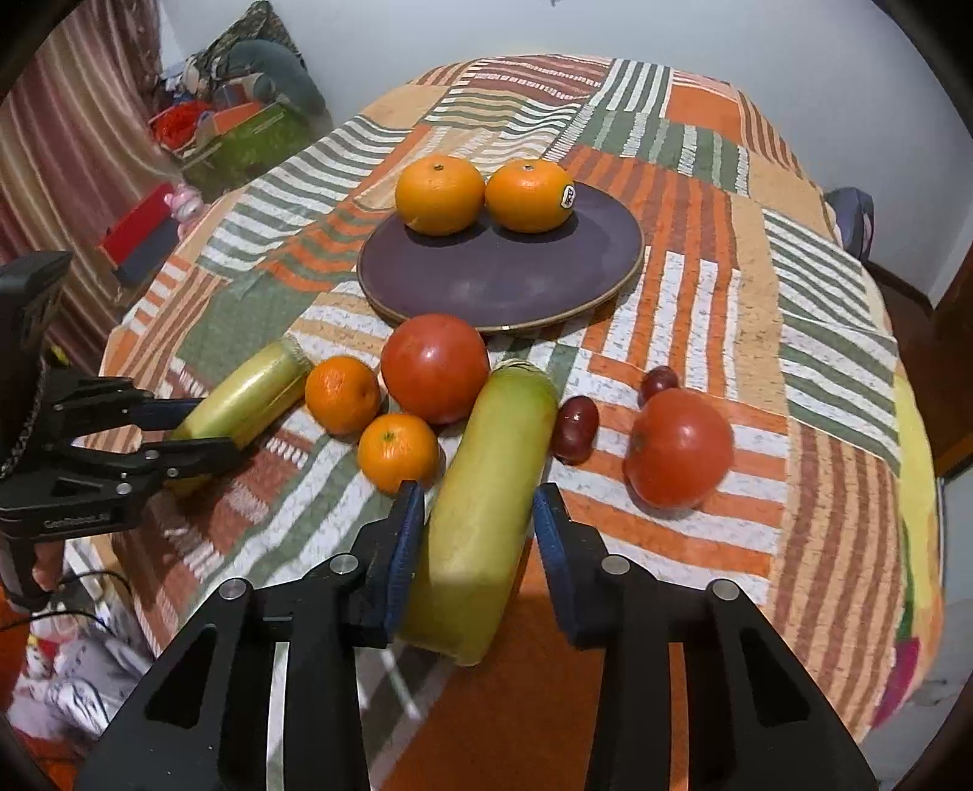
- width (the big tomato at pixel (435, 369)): 0.046 m
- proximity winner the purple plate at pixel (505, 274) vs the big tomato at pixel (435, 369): the big tomato
